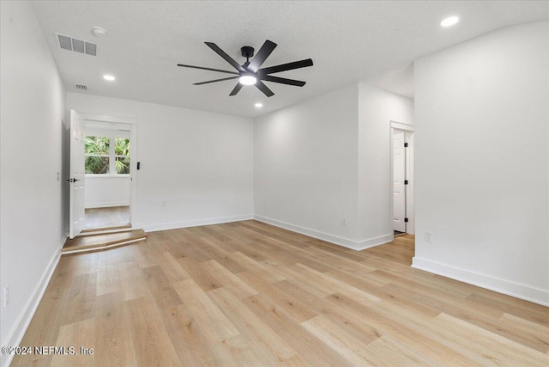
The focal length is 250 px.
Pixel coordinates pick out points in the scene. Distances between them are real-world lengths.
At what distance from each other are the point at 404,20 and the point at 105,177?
9148 millimetres

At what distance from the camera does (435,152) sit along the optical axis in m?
3.07

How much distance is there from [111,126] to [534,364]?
9396 millimetres

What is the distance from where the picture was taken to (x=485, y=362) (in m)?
1.59

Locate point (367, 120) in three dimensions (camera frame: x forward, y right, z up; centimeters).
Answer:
(409, 152, 102)

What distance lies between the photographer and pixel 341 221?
430 cm

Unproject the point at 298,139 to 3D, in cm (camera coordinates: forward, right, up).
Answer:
(520, 49, 91)

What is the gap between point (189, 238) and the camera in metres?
4.67

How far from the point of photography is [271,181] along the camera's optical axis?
6.00 metres

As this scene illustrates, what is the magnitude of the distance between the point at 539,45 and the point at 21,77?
4.50 m

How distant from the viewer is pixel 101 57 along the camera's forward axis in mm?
3148

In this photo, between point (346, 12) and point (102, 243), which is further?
point (102, 243)

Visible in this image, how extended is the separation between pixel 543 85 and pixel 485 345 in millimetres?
2350

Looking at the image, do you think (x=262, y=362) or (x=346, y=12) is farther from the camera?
(x=346, y=12)

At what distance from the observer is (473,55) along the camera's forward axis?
274 centimetres

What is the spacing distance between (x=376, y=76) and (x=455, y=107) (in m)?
1.24

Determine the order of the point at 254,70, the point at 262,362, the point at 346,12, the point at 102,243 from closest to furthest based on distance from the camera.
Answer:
the point at 262,362 < the point at 346,12 < the point at 254,70 < the point at 102,243

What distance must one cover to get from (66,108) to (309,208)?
15.7 feet

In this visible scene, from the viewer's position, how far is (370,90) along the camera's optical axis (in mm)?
4098

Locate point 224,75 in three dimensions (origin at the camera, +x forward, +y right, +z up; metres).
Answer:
(3.71, -0.74, 1.60)

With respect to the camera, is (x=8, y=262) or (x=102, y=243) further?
(x=102, y=243)

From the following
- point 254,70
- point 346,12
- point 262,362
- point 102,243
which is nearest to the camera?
point 262,362

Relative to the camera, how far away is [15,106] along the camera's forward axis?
181cm
